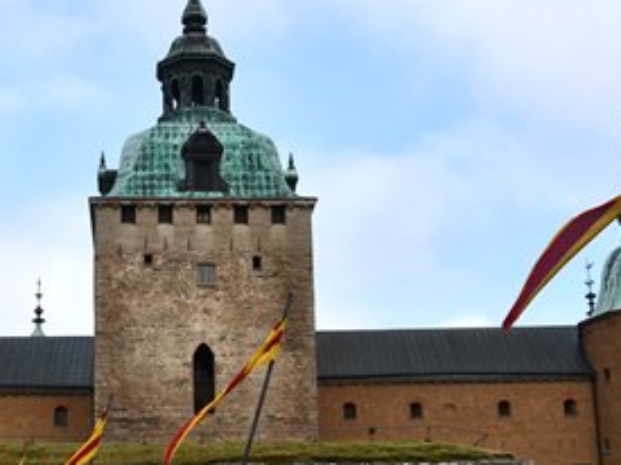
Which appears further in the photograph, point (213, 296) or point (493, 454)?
point (213, 296)

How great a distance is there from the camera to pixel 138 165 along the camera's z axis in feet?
129

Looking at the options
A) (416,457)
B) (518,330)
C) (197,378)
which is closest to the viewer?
(416,457)

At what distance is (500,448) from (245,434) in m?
11.0

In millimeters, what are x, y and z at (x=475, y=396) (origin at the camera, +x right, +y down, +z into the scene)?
(6152, 6185, 41693)

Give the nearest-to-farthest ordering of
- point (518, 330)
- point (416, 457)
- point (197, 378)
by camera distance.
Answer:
point (416, 457) → point (197, 378) → point (518, 330)

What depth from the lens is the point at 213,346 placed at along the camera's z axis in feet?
121

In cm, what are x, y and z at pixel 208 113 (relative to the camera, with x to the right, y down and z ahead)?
(-392, -454, 4202)

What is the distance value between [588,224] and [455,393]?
3478cm

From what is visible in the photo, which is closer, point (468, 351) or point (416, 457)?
point (416, 457)

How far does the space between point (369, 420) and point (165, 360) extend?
29.4 ft

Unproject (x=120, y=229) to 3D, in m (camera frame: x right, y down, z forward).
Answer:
(-6.65, -0.14, 37.87)

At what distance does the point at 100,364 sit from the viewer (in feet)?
118

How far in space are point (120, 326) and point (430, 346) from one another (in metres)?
13.5

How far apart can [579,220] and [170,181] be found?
1266 inches

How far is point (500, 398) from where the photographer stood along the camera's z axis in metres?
41.7

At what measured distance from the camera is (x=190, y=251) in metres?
38.0

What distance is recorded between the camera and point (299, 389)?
36519 mm

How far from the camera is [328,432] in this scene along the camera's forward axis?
40.9 metres

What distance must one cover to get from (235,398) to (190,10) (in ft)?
57.6

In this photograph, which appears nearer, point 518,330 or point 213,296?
point 213,296

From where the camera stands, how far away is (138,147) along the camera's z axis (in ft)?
132

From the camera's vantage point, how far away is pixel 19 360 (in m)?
41.7
